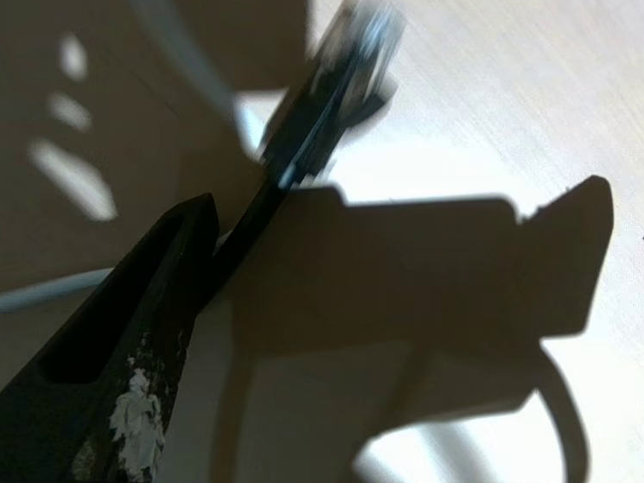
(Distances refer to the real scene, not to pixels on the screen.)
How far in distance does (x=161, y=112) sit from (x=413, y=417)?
0.322 ft

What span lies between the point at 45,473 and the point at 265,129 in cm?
8.8

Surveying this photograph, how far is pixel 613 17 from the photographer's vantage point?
0.14 meters

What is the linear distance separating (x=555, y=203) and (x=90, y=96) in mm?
115

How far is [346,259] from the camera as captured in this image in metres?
0.14

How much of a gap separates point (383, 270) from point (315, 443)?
0.159 feet

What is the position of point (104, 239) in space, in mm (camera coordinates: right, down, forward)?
(-50, 0, 137)

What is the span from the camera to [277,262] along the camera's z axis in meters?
0.14

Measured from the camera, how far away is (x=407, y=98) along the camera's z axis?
13.7 cm

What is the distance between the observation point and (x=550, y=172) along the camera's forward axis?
0.463 ft

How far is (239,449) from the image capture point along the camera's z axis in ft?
0.48

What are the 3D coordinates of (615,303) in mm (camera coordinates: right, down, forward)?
(80, 17, 145)

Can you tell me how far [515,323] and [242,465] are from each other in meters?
0.08

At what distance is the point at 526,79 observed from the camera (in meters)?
0.14

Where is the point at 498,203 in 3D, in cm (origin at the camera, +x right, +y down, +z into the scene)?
(4.5, -1.0, 14.0)

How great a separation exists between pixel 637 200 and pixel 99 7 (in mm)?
140

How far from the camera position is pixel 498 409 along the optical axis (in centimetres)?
14.8

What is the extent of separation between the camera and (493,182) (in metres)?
0.14
